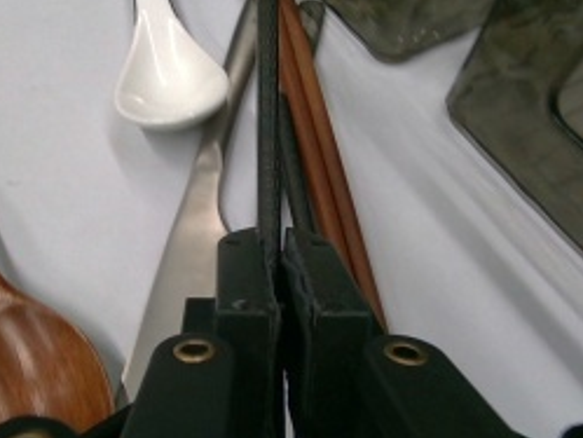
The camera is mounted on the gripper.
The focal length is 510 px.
1. Could you estimate how far the white ceramic soup spoon @ <165, 66> is from the camera? Reply in plain English.
Looking through the camera, the white ceramic soup spoon @ <165, 66> is about 0.195 meters away.
2. Of the surface at <558, 111> and the brown wooden spoon @ <10, 347>, which sits deeper in the scene? Reply in plain English.
Of the surface at <558, 111> and the brown wooden spoon @ <10, 347>, the more remote from the camera is the surface at <558, 111>.
3. Now find how far the brown wooden spoon @ <10, 347> is from the steel fork @ <193, 242>. Reply in plain English.
The real-world distance between the steel fork @ <193, 242> and the brown wooden spoon @ <10, 347> is approximately 0.063 meters.
4. Could you work out the distance between the white ceramic soup spoon @ <165, 66> and the surface at <558, 111>? Reply in plain English.
The distance from the white ceramic soup spoon @ <165, 66> to the surface at <558, 111> is 0.133 meters.
5. Estimate the camera's range to the steel fork @ <193, 242>. Reply in plain English.
The z-distance from the camera to the steel fork @ <193, 242> is 0.166 meters.
6. Need to know how much deeper the surface at <394, 83> is than the surface at <478, 382>. Reply in plain English.
Behind the surface at <478, 382>, at a greater camera distance, sits the surface at <394, 83>, by 0.059 meters.
7. Depth to the surface at <155, 188>, please. Reply in plain English.
From the viewpoint of this photo, the surface at <155, 188> is 0.179 meters away.
8. Depth difference? the surface at <87, 104> vs. the surface at <359, 275>. Reply in plain English.
The range offset of the surface at <87, 104> beyond the surface at <359, 275> is 0.037 meters.
